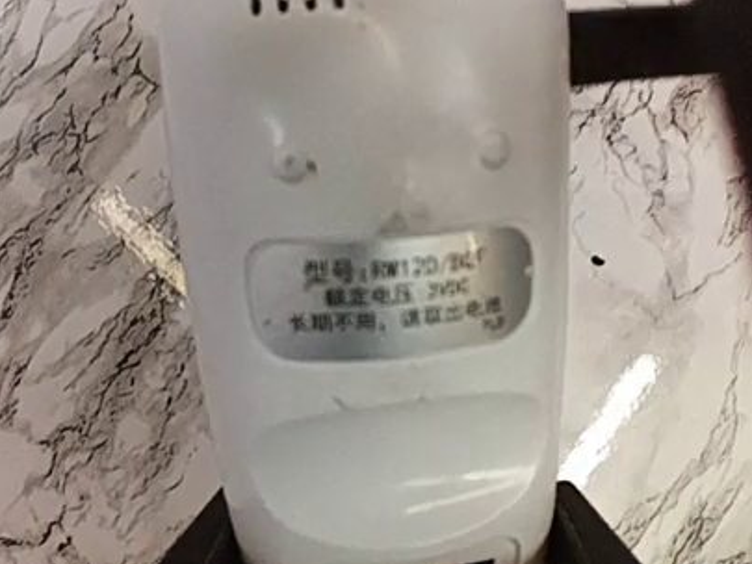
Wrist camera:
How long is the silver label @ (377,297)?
26 mm

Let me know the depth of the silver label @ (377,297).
55 mm

